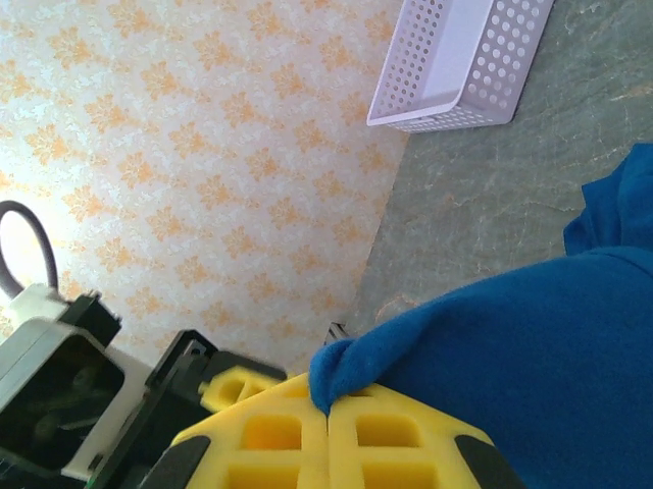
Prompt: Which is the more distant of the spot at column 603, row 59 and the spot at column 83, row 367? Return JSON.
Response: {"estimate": "spot at column 603, row 59"}

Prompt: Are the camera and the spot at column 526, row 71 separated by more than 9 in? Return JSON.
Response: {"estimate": true}

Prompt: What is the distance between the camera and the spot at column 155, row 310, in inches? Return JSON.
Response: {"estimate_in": 26.7}

